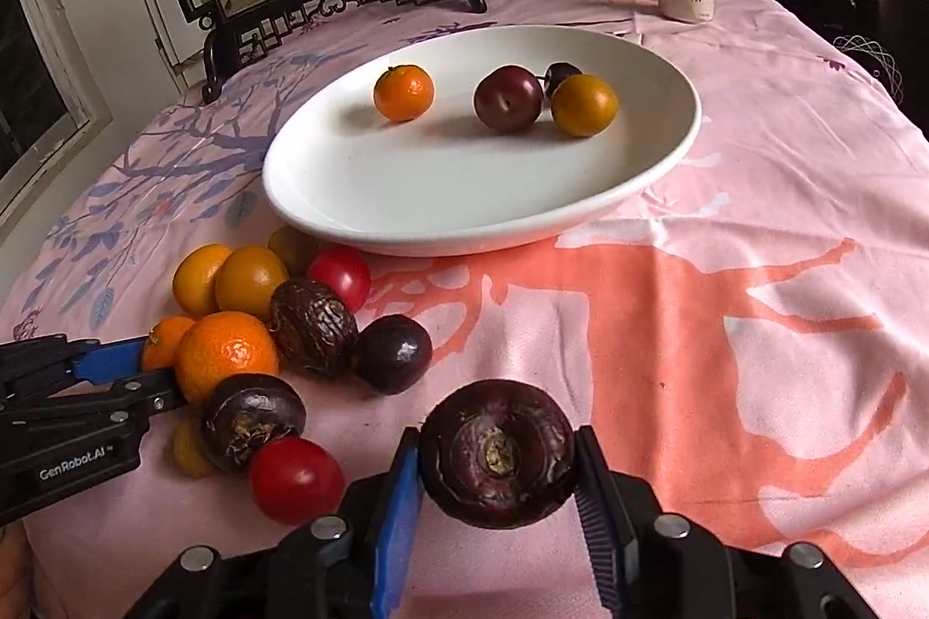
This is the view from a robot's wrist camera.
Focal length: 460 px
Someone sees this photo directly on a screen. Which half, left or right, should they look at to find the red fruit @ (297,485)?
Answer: left
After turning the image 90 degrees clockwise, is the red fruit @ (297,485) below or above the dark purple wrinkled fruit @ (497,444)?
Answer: above
